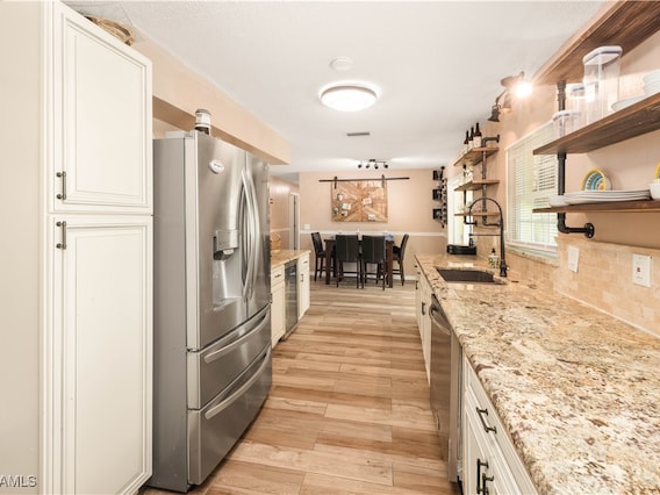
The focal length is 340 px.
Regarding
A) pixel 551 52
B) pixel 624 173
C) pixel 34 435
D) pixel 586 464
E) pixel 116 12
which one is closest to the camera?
pixel 586 464

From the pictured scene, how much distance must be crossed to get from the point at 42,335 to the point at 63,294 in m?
0.14

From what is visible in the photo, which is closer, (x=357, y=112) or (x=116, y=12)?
(x=116, y=12)

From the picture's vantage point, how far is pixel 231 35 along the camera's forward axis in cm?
180

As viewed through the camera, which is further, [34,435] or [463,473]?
[463,473]

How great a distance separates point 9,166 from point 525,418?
1614mm

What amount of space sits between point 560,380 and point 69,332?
1.48 metres

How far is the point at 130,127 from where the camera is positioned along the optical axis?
137 centimetres

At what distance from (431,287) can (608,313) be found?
2.79 ft

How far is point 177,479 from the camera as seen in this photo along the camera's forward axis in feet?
5.10

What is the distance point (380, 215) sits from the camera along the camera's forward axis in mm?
7223

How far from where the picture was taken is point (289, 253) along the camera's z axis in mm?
4090

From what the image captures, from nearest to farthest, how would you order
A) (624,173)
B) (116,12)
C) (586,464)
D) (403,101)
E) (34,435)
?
(586,464) → (34,435) → (624,173) → (116,12) → (403,101)

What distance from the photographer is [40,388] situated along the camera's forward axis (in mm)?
1079

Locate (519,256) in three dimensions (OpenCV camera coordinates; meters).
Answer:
(1.39, 0.06, 2.47)

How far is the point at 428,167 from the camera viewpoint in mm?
6788

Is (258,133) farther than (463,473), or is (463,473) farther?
(258,133)

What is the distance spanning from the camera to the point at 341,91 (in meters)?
2.49

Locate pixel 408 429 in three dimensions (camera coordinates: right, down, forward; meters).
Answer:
(0.48, 1.11, 2.06)

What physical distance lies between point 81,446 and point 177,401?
1.33ft

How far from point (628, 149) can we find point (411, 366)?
2.21m

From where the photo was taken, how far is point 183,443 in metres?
1.55

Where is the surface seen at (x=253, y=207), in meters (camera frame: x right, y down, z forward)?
(-0.46, -0.24, 2.00)
